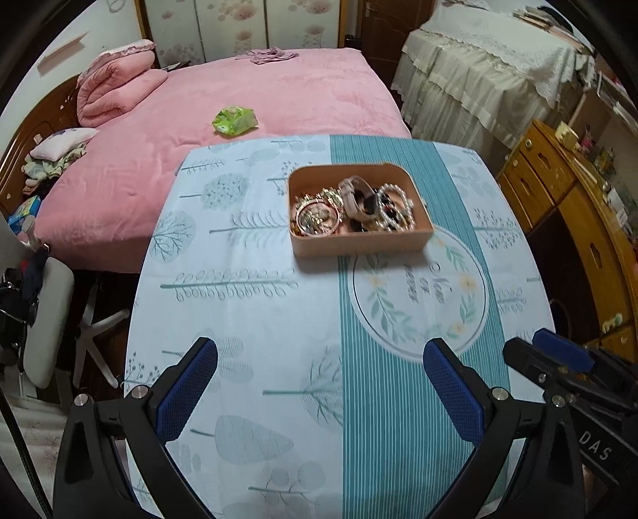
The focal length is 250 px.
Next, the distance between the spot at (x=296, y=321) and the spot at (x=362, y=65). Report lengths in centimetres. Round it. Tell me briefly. Roughly 150 cm.
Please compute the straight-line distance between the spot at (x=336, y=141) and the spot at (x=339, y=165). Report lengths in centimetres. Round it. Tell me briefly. Around 15 cm.
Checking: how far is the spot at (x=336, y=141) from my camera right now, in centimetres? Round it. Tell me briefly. 43 cm from the camera.
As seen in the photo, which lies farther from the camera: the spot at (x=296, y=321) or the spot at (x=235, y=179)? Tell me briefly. The spot at (x=235, y=179).
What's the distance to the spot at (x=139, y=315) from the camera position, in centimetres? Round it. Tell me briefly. Maybe 27 cm.
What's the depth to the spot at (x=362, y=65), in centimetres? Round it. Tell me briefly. Roughly 104 cm.
